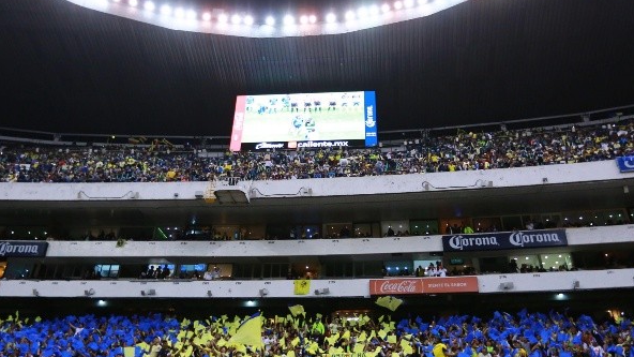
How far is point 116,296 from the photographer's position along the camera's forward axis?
29775mm

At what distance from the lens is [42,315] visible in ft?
106

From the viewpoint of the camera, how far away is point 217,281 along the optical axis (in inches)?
1168

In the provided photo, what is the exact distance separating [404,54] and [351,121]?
560 cm

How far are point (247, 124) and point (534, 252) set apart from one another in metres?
20.4

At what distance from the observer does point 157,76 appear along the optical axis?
34.7 meters

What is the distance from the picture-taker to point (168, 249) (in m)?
31.2

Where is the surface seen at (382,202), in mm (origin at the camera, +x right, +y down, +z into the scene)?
(4051, 1444, 30219)

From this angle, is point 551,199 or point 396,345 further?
point 551,199

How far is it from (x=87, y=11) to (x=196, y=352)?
23.0 meters

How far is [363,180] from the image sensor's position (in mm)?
29166

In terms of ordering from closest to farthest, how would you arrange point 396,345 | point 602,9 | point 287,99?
point 396,345 → point 602,9 → point 287,99

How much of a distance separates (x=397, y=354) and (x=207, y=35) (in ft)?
80.0

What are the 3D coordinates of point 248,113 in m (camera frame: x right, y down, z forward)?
(-4.75, -4.57, 34.48)

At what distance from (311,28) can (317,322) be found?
759 inches

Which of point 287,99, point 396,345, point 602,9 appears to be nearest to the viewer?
point 396,345

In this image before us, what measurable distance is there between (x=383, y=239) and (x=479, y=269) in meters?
6.47

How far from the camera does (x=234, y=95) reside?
36584mm

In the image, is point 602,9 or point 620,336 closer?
point 620,336

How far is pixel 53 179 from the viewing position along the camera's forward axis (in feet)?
107

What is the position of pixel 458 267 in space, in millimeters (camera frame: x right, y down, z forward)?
(8877, 5554, 30708)

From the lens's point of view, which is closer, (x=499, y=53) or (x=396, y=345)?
(x=396, y=345)

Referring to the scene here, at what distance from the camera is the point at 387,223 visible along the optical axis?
34.4m
